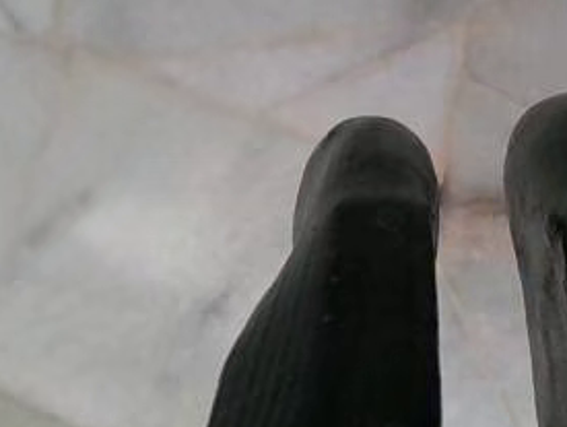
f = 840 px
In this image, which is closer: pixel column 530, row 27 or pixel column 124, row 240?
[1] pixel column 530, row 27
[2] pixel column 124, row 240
[1] pixel column 530, row 27
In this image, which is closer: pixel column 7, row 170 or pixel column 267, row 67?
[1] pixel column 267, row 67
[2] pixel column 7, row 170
[1] pixel column 267, row 67
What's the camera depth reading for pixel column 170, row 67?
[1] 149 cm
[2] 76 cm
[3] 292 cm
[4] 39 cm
[2] 76 cm
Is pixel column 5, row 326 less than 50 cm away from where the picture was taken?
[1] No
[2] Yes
[1] No
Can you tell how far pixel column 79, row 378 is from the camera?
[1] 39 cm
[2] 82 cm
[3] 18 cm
[2] 82 cm
